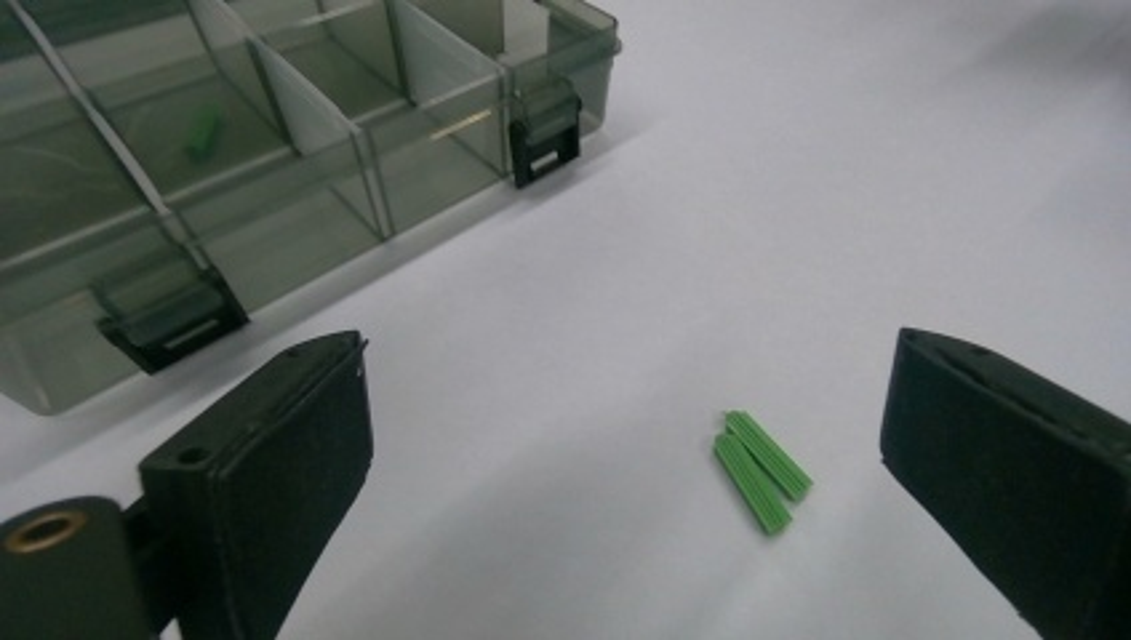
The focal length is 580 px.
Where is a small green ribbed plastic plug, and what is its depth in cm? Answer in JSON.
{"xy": [756, 486], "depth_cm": 13.9}
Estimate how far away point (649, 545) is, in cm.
13.2
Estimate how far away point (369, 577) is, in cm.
12.4
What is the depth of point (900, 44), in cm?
28.1
